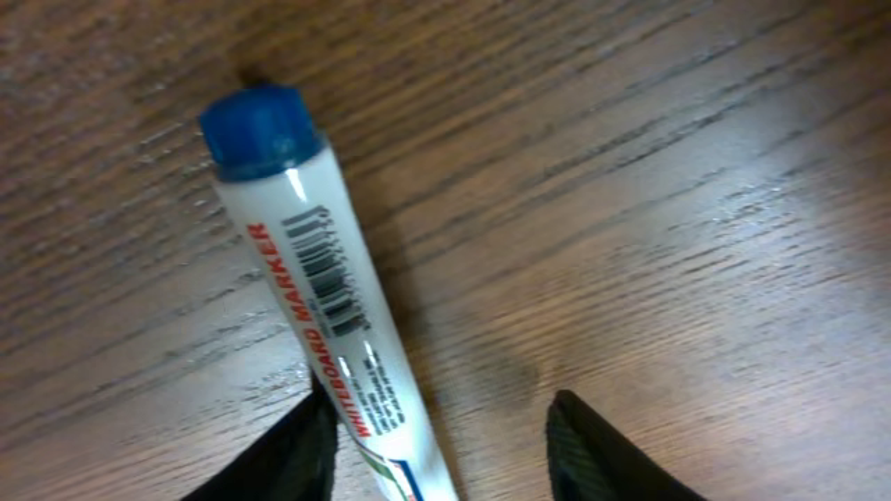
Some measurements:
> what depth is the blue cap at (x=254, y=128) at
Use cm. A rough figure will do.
5 centimetres
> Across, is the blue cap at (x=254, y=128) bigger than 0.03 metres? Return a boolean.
False
